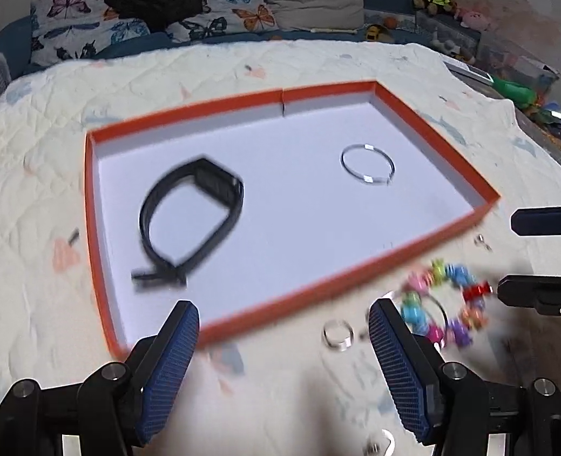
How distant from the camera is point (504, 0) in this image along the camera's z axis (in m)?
1.311

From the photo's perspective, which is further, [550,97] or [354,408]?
[550,97]

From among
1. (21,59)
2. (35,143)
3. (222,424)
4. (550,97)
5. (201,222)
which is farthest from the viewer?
(550,97)

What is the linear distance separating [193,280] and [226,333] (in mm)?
45

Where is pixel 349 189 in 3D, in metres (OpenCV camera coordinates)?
(0.055, -0.030, 0.258)

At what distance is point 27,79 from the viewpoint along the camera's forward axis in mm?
303

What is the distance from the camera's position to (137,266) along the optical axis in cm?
19.9

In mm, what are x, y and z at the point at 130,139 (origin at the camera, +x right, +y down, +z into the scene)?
(-127, -74, 254)

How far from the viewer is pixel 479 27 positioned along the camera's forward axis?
1.485m

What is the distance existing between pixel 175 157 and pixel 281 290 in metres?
0.144

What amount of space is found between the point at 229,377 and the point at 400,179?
8.30 inches

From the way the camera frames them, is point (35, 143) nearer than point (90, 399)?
No

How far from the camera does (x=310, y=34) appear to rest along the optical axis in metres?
1.487

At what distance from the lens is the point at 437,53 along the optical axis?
0.540 metres

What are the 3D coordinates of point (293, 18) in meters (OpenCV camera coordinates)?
(0.071, -1.112, 1.515)

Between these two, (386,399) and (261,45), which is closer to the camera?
(386,399)

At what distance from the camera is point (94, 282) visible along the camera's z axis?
0.159 metres

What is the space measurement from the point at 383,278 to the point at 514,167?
0.263 meters

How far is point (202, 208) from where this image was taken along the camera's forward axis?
0.762ft

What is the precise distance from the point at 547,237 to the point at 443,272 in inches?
6.44

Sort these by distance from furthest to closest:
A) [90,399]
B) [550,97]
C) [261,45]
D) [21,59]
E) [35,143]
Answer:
[550,97] > [21,59] > [261,45] > [35,143] > [90,399]

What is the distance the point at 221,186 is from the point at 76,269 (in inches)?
4.60

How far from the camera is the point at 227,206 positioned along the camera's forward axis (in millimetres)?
235
